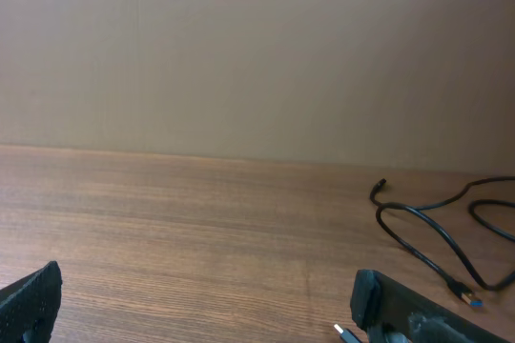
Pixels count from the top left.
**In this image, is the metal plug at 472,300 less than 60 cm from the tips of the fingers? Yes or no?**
Yes.

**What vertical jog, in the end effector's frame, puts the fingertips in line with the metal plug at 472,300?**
Down 17.8 cm.

